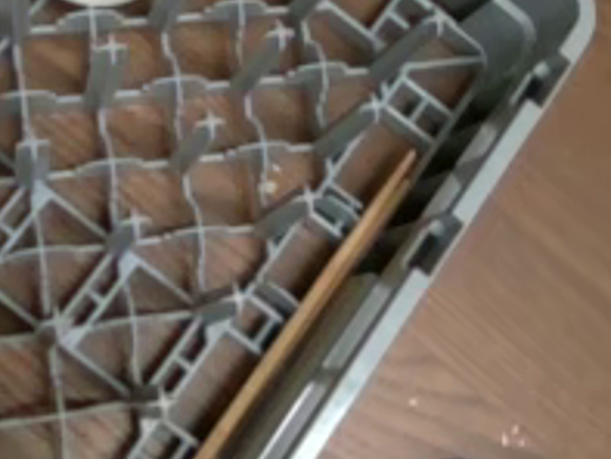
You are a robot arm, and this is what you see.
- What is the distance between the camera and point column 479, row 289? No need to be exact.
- Looks like 22 inches.
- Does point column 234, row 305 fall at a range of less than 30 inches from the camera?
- yes
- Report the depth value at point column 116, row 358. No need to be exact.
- Point column 116, row 358 sits about 19 inches away.
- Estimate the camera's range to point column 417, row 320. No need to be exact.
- Point column 417, row 320 sits about 21 inches away.
